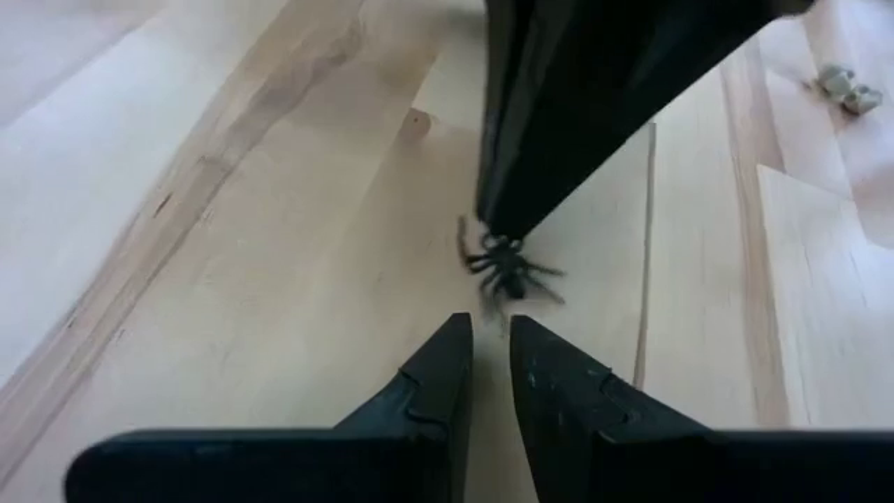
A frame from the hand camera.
Prompt: Moving 1 centimetre along the pointing direction, do the gripper's fingertips undershoot the leg at (464, 242)? Answer yes or no.
Response: yes

Prompt: Which vertical direction in the image leads the gripper away from the leg at (464, 242)?
Response: down

